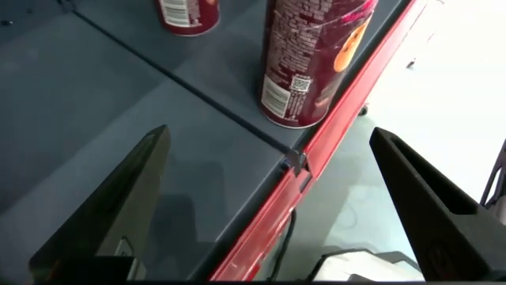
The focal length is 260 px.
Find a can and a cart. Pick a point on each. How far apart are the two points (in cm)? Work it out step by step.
Can: pixel (190, 16), depth ≈ 25.4 cm
Cart: pixel (106, 78), depth ≈ 24.4 cm
Offset across the image ≈ 10.0 cm
Depth offset = 25.4 - 24.4 = 1.0 cm
Straight-line distance = sqrt(offset across the image^2 + depth offset^2) = sqrt(10.0^2 + 1.0^2) = 10.0 cm
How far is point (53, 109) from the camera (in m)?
0.225
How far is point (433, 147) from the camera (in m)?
1.297
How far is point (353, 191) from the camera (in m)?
1.202
